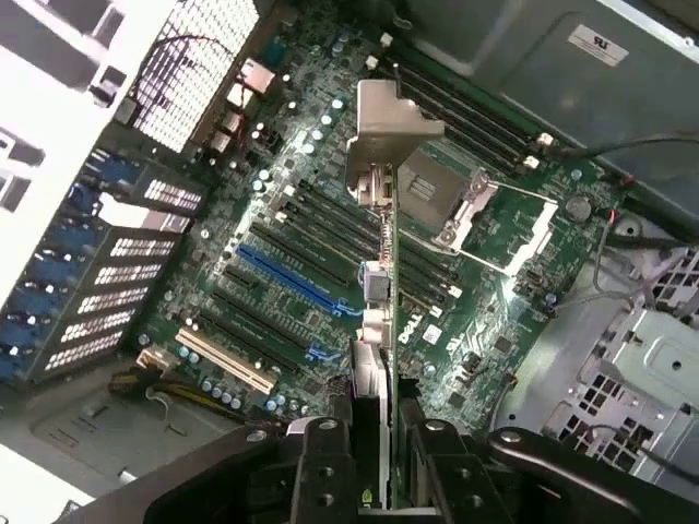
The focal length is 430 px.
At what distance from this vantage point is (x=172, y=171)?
267 millimetres

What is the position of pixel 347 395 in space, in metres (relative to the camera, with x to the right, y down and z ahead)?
(0.000, 0.041, 0.136)

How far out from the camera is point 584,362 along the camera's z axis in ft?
1.18

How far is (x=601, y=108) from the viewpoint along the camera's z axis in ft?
0.91

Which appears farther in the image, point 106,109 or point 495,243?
point 495,243

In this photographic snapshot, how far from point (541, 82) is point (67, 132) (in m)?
0.28

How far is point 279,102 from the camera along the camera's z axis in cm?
34.1

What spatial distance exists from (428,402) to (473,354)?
0.05 metres

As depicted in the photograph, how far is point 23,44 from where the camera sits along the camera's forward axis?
0.969 feet

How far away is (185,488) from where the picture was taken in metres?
0.08

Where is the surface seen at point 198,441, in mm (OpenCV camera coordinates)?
(-104, 121, 297)

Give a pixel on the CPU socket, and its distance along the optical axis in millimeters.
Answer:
[437,186], 340 millimeters

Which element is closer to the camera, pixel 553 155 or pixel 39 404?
pixel 39 404

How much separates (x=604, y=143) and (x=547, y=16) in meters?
0.12

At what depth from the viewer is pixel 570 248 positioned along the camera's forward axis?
1.127ft

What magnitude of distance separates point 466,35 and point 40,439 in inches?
13.94

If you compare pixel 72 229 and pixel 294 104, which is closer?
pixel 72 229

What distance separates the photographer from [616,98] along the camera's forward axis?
261 millimetres
